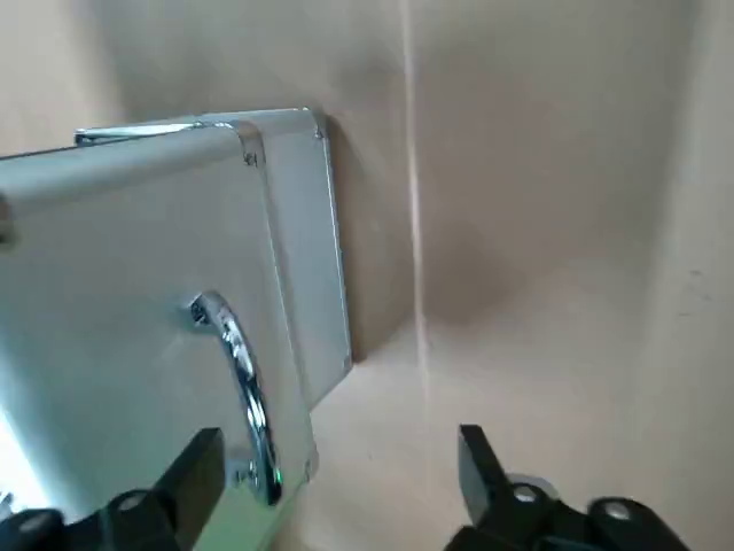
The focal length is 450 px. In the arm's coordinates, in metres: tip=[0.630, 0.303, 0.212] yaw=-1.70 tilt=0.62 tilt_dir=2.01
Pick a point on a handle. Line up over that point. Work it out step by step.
Handle: pixel (210, 312)
Where the gripper would land: (508, 246)
Gap right in the image ≈ -0.117 m
Gap up in the image ≈ -0.005 m
Image right, in the arm's axes = (cos(yaw), sin(yaw)) = (cos(-1.70), sin(-1.70)) = (-0.129, -0.992)
Image up, in the arm's axes = (-sin(yaw), cos(yaw)) = (0.992, -0.129)
Move = gap right × image right + gap up × image up = -0.117 × (-0.129, -0.992) + (-0.005) × (0.992, -0.129) = (0.010, 0.117) m
Target = tip + move = (0.630, 0.303) + (0.010, 0.117) = (0.640, 0.420) m
Length of the move = √(0.010² + 0.117²) = 0.117 m
Lined up to begin with (within 0.02 m)? 0.117 ≥ 0.02, so no
